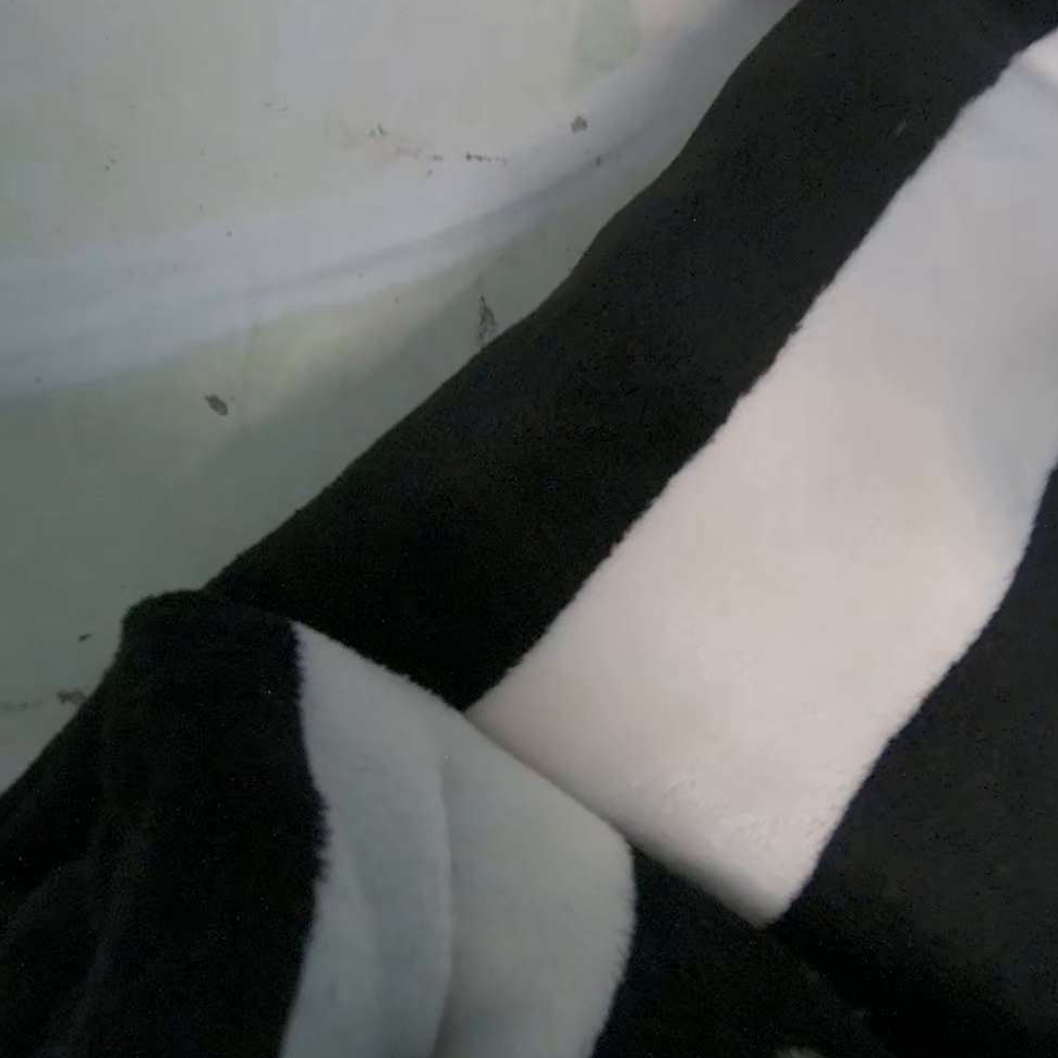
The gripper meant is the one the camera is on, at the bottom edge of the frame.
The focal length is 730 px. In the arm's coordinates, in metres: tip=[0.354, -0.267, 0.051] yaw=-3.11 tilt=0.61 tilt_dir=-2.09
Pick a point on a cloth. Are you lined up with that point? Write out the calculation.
Cloth: at (825, 574)
Where the gripper would land if it went straight down: (610, 1047)
Error right in the picture ≈ 0.049 m
Error up in the picture ≈ 0.061 m
Picture right, in the arm's axes = (cos(yaw), sin(yaw)) = (cos(-3.11), sin(-3.11)) = (-1.000, -0.032)
Picture up, in the arm's axes = (-sin(yaw), cos(yaw)) = (0.032, -1.000)
Move = error right × picture right + error up × picture up = 0.049 × (-1.000, -0.032) + 0.061 × (0.032, -1.000) = (-0.047, -0.063) m
Target = tip + move = (0.354, -0.267) + (-0.047, -0.063) = (0.307, -0.330) m
Length of the move = √((-0.047)² + (-0.063)²) = 0.079 m
Lined up (within 0.02 m)? 0.079 ≥ 0.02, so no
